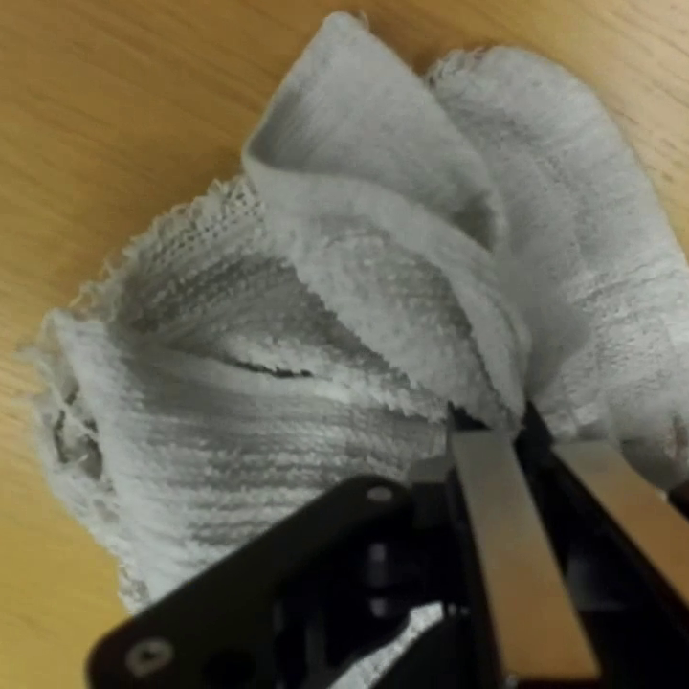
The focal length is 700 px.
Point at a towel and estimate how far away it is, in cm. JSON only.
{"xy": [429, 261], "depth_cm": 15.7}
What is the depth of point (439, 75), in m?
0.167
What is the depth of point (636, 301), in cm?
17.5
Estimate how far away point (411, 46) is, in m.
0.167
